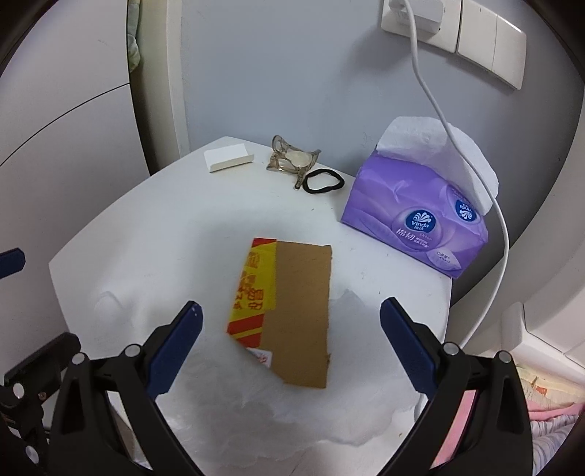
- Need depth of the spot at [125, 202] from the camera.
- It's about 216 millimeters away.
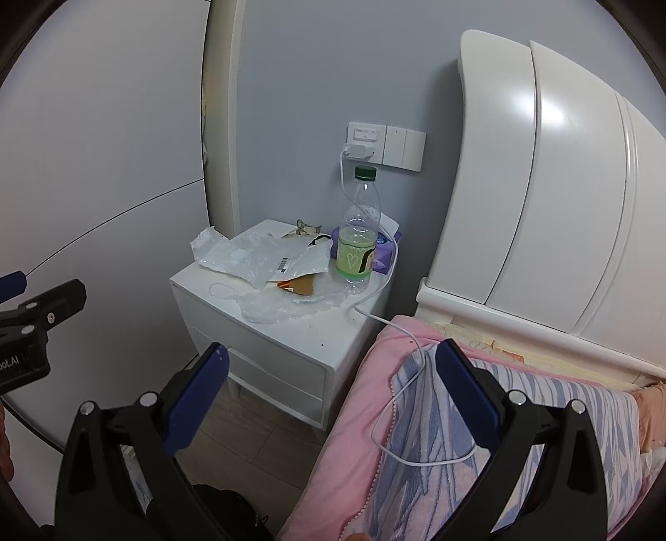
- Need depth of the spot at [426, 148] from the camera.
- It's about 463 millimeters away.
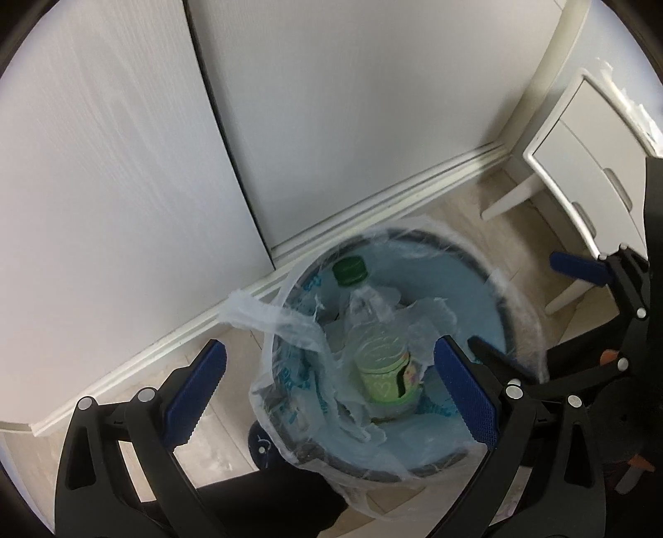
- Need depth of the spot at [471, 239] from the camera.
- It's about 611 millimeters away.
